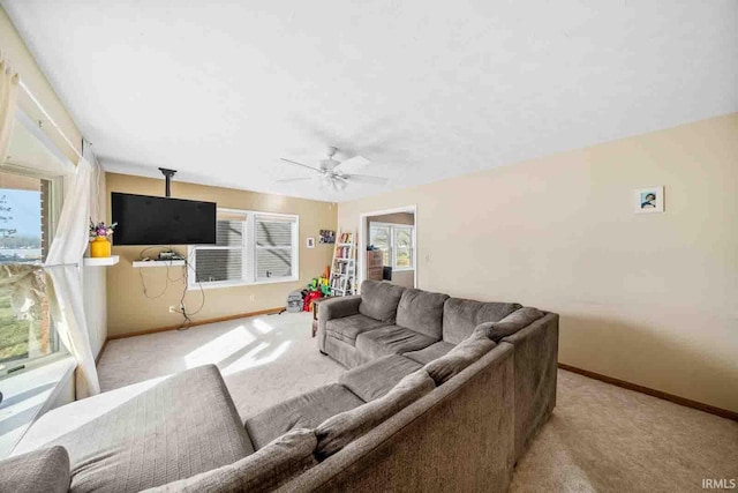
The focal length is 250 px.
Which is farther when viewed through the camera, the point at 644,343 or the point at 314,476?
the point at 644,343

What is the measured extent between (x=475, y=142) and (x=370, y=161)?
1169mm

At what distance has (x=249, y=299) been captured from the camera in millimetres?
4754

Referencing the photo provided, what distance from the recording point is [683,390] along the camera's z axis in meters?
2.16

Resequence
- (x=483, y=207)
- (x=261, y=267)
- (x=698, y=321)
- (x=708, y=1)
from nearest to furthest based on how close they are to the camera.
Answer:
(x=708, y=1) < (x=698, y=321) < (x=483, y=207) < (x=261, y=267)

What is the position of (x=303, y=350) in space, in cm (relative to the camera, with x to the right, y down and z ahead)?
(-84, 134, 328)

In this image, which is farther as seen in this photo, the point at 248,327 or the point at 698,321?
the point at 248,327

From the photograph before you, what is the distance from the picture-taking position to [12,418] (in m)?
1.49

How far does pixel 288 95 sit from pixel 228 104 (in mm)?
495

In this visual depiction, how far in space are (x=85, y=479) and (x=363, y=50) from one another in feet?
7.03

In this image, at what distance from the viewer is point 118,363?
292 centimetres

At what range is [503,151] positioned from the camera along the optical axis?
279 centimetres

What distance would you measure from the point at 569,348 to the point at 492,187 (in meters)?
2.03

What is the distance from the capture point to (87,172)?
2.18m

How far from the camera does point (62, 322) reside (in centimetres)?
187

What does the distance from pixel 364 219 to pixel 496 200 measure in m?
2.68

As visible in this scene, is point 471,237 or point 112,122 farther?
point 471,237

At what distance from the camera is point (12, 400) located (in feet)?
5.34

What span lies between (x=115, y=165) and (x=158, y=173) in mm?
444

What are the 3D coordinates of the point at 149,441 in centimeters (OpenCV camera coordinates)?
(-94, 83, 109)

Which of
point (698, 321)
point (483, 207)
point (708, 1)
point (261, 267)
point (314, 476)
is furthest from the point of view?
point (261, 267)

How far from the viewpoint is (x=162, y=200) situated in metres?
3.48

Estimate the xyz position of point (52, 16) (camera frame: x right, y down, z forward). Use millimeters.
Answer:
(-1455, -1055, 1171)
